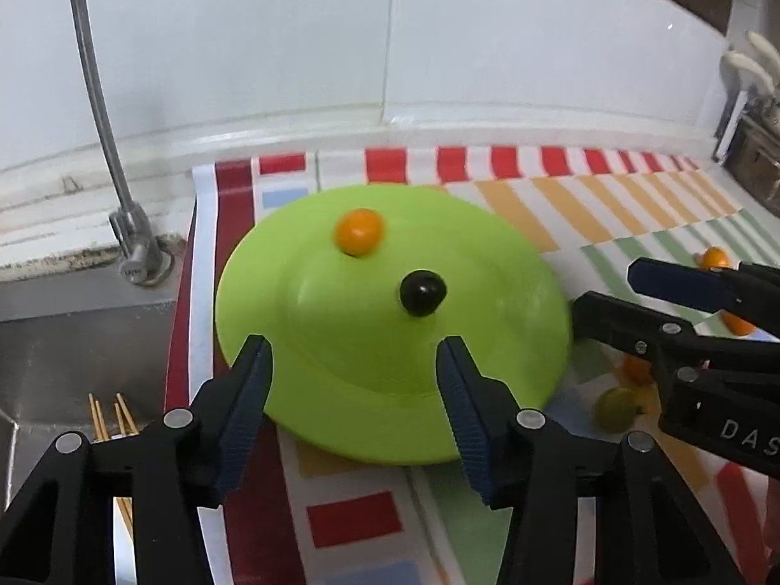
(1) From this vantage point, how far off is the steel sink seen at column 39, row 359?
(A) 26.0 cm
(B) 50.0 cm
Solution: A
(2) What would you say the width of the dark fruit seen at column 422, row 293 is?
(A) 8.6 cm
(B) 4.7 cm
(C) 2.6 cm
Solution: C
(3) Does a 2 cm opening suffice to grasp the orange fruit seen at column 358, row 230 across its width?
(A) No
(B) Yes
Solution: A
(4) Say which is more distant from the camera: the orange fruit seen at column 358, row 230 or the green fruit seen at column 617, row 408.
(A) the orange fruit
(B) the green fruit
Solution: A
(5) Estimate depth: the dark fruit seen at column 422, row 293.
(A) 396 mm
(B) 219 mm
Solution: B
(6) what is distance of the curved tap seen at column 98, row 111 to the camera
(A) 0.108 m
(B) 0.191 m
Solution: B
